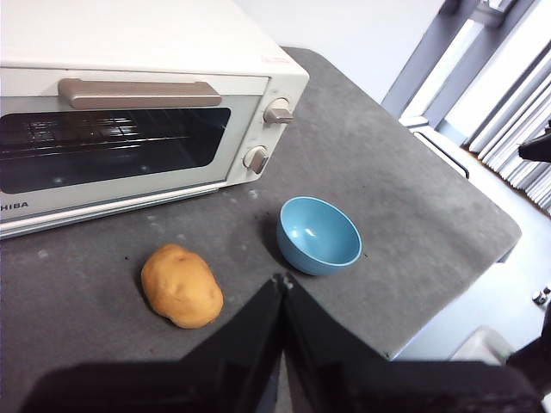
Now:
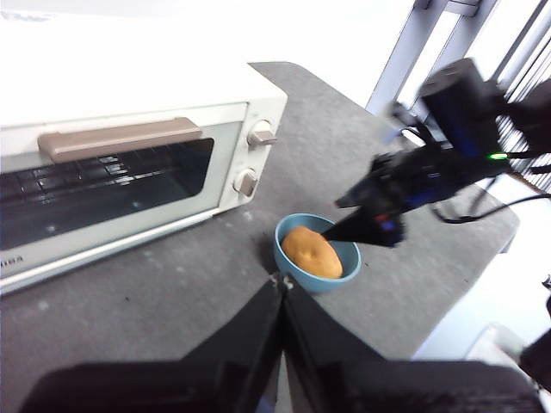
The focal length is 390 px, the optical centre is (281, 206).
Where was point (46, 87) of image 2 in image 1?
[70, 33]
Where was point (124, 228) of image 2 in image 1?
[131, 188]
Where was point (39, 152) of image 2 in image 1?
[58, 97]
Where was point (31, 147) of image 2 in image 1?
[51, 91]
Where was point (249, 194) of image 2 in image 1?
[258, 172]
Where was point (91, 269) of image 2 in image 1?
[94, 226]
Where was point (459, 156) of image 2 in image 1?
moved
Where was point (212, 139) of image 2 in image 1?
[229, 110]
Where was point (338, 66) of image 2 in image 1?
[358, 60]
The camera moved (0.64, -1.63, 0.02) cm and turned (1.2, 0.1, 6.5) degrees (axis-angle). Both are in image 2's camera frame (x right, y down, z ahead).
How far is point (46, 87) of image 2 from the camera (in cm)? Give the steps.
Same point in image 1: (70, 33)
Lens distortion: small
With the camera's turn undone = (70, 33) rotated by (-1.2, -0.1, -6.5) degrees = (53, 67)
Disparity in y = 67 - 87 = -20 px
Pixels from centre = 67 - 206 = -139 px
Depth = (focal length * move down - pixels from centre * move ahead) / disparity = (390 * (-1.63) - (-139) * 0.02) / (-20) = (-635.7 - (-2.78)) / (-20) = -632.92 / (-20) = 31.6 cm
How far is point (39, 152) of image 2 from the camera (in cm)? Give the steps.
Same point in image 1: (58, 97)
Lens distortion: small
With the camera's turn undone = (58, 97) rotated by (-1.2, -0.1, -6.5) degrees = (48, 131)
Disparity in y = 131 - 152 = -21 px
Pixels from centre = 131 - 206 = -75 px
Depth = (focal length * move down - pixels from centre * move ahead) / disparity = (390 * (-1.63) - (-75) * 0.02) / (-21) = (-635.7 - (-1.5)) / (-21) = -634.2 / (-21) = 30.2 cm
